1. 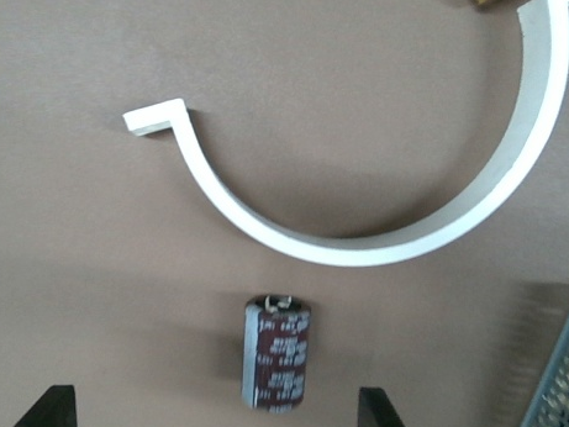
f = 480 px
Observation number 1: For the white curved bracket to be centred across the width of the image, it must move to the left.
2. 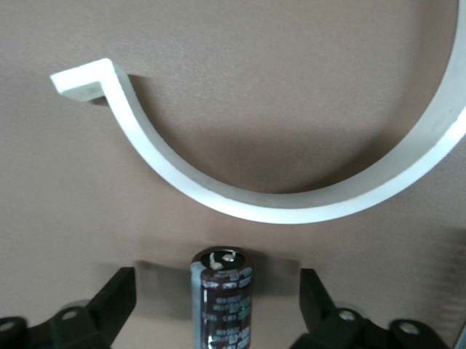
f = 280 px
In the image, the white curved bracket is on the right.
